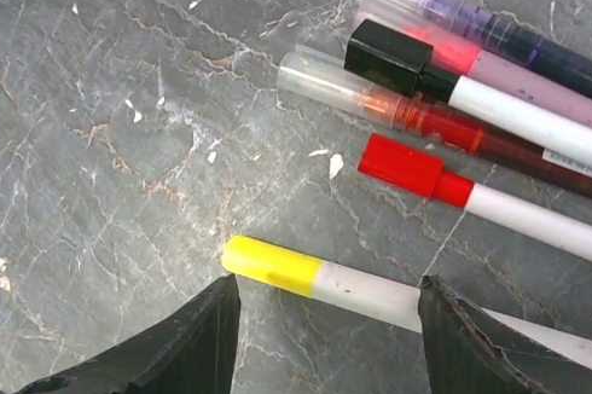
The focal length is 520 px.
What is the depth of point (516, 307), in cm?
15.9
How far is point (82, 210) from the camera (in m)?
0.18
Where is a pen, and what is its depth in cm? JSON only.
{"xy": [404, 166], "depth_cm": 15.0}
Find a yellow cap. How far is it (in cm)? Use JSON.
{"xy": [254, 259], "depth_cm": 16.4}
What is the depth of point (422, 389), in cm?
16.3
